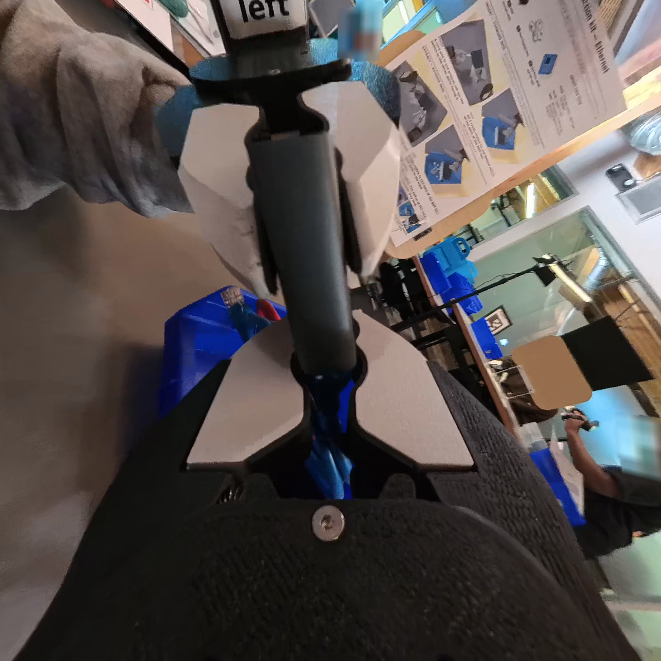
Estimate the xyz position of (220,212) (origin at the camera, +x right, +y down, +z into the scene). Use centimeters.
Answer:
(-2.9, -3.1, 7.3)

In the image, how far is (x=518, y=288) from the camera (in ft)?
11.551

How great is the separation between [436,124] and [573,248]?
400.2 centimetres

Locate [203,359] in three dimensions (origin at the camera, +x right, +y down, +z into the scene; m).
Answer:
(-0.138, 0.031, 0.300)

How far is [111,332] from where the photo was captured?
0.241m

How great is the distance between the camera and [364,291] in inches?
29.49

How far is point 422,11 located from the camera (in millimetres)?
4461

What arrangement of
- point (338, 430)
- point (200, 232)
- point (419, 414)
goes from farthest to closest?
1. point (200, 232)
2. point (338, 430)
3. point (419, 414)

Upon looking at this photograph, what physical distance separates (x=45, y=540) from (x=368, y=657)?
234 millimetres

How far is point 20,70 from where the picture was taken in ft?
0.515

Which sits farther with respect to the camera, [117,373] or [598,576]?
[598,576]

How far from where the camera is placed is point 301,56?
12.3cm

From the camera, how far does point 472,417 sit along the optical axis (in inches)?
2.94

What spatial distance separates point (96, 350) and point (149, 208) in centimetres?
12.2

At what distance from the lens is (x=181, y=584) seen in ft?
0.140

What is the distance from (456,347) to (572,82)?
139.2 cm

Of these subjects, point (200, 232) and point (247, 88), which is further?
point (200, 232)

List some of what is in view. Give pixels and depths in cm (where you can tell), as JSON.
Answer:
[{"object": "red cable", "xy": [266, 307]}, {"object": "board", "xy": [501, 89], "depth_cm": 49.8}, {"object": "block", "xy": [296, 200], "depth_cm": 5.8}, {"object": "blue bin", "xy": [193, 339], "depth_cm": 24.3}, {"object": "grey tabletop", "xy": [71, 322], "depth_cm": 22.0}]
